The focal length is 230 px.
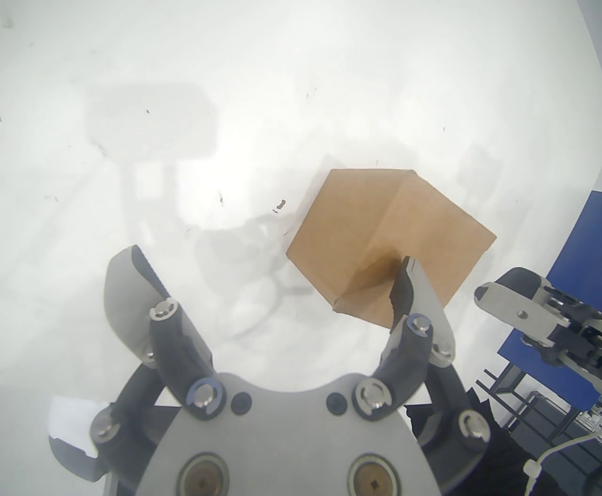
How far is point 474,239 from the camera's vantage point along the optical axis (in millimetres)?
141

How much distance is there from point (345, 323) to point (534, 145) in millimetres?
318

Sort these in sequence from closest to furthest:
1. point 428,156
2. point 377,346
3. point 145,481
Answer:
1. point 145,481
2. point 428,156
3. point 377,346

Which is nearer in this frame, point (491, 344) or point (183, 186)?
point (183, 186)

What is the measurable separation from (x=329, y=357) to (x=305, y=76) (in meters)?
0.26

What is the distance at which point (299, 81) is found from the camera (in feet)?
0.49

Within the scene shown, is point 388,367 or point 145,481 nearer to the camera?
point 145,481

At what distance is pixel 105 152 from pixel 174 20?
0.09 metres

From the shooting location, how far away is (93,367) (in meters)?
0.17

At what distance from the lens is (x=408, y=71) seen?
6.74 inches

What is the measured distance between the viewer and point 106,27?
0.11 meters

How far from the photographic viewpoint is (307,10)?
136mm

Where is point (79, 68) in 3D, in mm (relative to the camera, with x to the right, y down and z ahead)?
(-117, -98, 110)

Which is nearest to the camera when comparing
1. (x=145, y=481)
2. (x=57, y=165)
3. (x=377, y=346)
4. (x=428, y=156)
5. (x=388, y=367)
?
(x=145, y=481)

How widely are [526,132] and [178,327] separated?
388mm

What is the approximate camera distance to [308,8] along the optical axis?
13.6cm

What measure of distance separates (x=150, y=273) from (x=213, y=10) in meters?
0.15

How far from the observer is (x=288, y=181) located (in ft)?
0.56

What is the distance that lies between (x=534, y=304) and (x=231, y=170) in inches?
8.68

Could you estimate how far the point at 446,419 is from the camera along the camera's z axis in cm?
6.8

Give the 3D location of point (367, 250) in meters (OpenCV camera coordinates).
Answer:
(0.041, 0.001, 0.122)

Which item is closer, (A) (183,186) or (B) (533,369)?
(A) (183,186)

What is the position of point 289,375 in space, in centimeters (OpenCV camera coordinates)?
(-0.3, 13.7, 23.9)
